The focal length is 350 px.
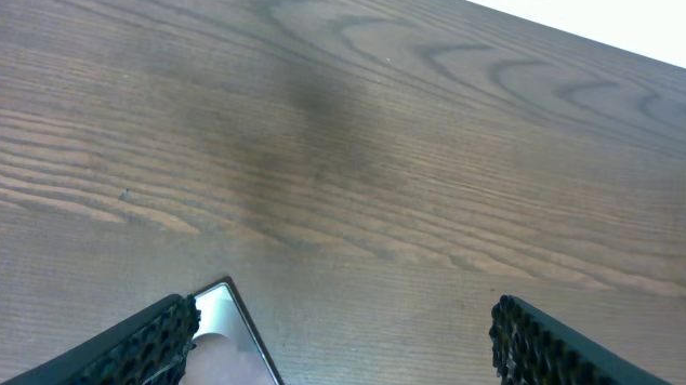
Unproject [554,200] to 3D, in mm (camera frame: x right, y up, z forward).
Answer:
(248, -10, 407)

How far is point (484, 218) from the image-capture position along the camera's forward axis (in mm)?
378

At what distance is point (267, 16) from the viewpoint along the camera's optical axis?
0.381 m

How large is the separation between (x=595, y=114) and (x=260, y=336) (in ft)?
1.626

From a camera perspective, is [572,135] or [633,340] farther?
[572,135]

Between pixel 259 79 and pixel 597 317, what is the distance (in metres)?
0.445

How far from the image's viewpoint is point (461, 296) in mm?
348

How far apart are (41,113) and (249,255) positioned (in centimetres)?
21.6

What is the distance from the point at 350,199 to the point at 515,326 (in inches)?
10.46

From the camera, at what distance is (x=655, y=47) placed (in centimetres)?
50.7

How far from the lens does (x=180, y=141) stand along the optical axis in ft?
1.060

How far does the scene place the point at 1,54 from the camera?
0.306 meters

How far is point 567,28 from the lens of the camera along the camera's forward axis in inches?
19.28

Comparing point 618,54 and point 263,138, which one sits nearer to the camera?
point 263,138

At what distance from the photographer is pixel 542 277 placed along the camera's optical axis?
1.236 feet

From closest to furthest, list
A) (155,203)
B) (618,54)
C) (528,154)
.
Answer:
(155,203) < (528,154) < (618,54)

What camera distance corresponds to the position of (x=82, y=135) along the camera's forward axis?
304 mm

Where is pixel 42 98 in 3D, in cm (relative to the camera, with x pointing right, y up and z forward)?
(-26.1, 8.1, 30.5)

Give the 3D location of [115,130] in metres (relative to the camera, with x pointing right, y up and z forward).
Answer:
(-0.203, 0.055, 0.312)

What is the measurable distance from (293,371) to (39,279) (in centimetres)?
21.1

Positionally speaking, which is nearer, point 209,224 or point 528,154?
point 209,224

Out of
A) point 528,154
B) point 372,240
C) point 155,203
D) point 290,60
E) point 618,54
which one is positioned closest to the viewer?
point 155,203

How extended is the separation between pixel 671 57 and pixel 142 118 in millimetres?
725
